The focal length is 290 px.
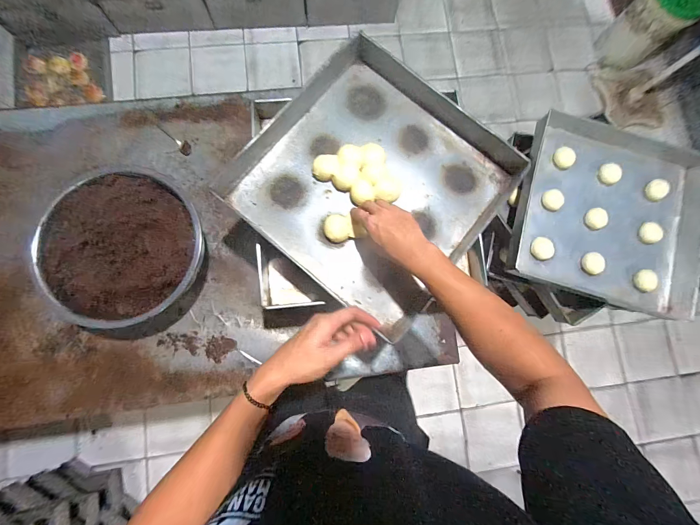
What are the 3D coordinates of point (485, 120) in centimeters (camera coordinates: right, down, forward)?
(87.0, -91.5, 189.1)

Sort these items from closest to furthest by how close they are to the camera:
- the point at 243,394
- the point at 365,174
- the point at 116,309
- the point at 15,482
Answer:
the point at 243,394, the point at 365,174, the point at 116,309, the point at 15,482

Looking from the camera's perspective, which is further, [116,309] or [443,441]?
[443,441]

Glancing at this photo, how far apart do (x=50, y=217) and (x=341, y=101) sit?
2.262 feet

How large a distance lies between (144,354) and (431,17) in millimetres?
2182

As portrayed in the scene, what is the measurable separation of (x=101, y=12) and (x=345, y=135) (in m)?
1.94

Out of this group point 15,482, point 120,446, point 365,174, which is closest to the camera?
point 365,174

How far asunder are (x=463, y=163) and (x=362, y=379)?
56.3 cm

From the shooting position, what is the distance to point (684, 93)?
1.59m

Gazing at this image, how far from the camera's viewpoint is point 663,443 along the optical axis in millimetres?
1425

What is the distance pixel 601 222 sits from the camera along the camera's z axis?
77.7 centimetres

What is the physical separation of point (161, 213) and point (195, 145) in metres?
0.24

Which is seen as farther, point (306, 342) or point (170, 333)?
point (170, 333)

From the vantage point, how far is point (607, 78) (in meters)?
1.83

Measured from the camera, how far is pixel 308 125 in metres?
0.62

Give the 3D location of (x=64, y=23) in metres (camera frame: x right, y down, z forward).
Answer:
(-1.505, -1.262, 1.551)

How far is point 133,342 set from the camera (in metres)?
0.73

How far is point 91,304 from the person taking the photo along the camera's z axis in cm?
67.1

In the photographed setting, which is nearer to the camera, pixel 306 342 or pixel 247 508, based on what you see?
pixel 247 508

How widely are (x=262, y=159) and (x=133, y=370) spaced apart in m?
0.62

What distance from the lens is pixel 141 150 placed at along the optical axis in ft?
2.63

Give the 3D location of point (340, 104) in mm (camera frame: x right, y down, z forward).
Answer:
(-20, -342, 637)

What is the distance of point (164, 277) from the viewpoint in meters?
0.68
